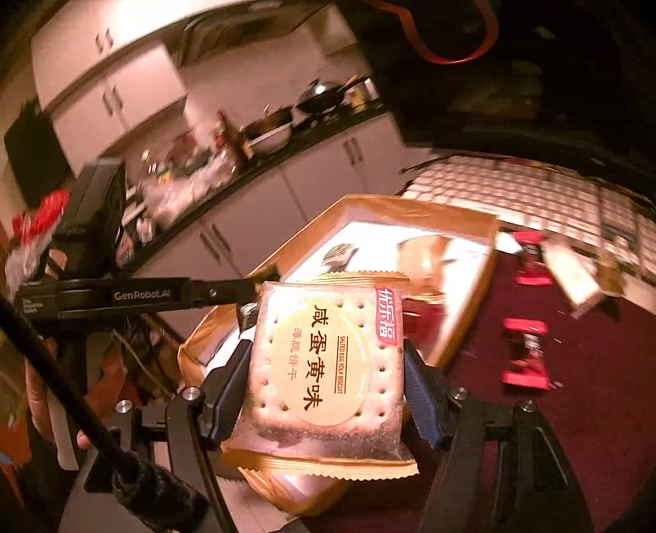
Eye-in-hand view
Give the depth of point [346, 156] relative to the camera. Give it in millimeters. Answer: 1107 millimeters
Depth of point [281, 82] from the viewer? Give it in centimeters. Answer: 122.0 centimeters
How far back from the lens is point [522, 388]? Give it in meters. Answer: 0.130 meters
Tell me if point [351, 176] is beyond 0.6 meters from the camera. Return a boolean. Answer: true
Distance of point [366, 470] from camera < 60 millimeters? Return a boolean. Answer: false
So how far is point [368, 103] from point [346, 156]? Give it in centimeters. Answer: 66.2 centimeters
